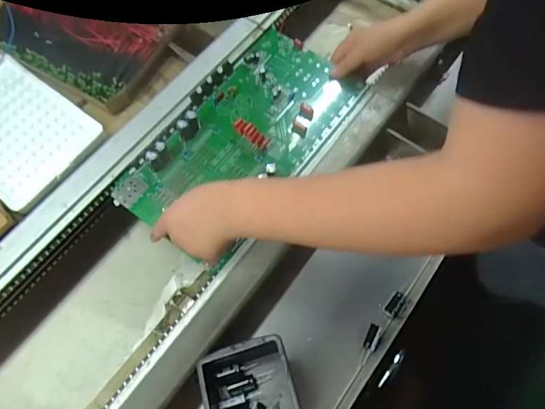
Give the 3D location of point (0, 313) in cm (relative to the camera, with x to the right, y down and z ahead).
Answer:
(-34.1, 13.6, 49.2)

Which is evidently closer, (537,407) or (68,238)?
(68,238)

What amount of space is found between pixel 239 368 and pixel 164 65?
0.45m

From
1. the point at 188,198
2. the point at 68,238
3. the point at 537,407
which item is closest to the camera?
the point at 188,198

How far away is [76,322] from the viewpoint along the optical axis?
56.7 centimetres

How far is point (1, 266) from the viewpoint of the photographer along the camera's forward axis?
47.1 centimetres

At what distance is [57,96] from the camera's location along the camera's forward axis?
1.857 ft

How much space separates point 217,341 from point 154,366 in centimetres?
7.3

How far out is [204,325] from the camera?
45.7cm

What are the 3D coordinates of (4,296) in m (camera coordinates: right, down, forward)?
(-0.326, 0.112, 0.478)

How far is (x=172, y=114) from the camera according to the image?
0.56 m

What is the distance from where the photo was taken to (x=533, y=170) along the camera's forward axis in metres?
0.26

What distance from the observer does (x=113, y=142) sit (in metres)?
0.54

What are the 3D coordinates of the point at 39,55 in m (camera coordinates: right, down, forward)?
(-0.331, -0.211, 0.561)

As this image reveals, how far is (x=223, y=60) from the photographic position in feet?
1.96

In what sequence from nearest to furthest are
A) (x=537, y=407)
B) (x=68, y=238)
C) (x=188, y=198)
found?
(x=188, y=198) → (x=68, y=238) → (x=537, y=407)

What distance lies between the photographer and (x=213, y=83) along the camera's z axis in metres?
0.59

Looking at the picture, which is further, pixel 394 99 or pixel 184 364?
pixel 394 99

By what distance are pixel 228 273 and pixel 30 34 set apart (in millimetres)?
443

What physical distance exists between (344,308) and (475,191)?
33.2 cm

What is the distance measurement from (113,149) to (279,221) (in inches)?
11.08

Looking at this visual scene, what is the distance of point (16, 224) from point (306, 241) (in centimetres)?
37.6

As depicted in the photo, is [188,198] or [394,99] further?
[394,99]
